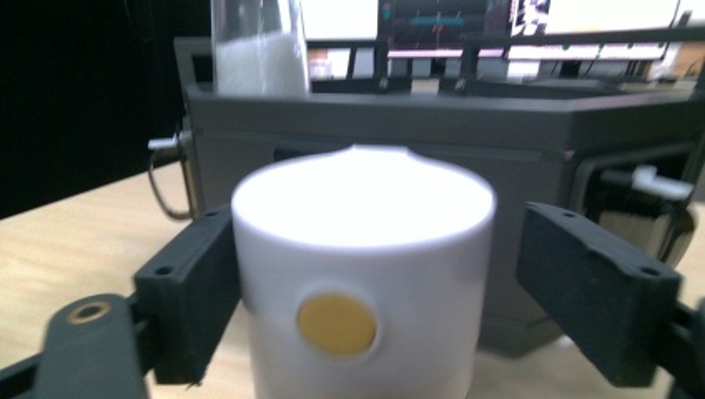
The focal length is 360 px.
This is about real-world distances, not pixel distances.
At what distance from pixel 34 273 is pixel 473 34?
5.965ft

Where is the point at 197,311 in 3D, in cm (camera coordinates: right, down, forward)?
(-3.1, 2.3, 7.3)

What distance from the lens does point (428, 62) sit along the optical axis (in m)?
1.853

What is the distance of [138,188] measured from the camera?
1.758ft

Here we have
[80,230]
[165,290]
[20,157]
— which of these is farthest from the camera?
[20,157]

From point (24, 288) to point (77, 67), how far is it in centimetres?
139.5

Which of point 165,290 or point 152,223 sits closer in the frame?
point 165,290

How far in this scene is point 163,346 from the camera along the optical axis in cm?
7.0

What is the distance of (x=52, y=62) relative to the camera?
1.245 m

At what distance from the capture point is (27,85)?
116.8 cm

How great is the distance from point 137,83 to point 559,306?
5.726ft

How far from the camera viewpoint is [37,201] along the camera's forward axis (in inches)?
47.88

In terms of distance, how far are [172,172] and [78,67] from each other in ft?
3.819

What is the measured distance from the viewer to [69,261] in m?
0.338

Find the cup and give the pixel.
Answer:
[358, 275]

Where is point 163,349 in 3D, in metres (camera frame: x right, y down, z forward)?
(-0.037, 0.030, 0.071)

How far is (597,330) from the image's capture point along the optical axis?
75 mm

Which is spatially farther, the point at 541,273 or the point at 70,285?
the point at 70,285
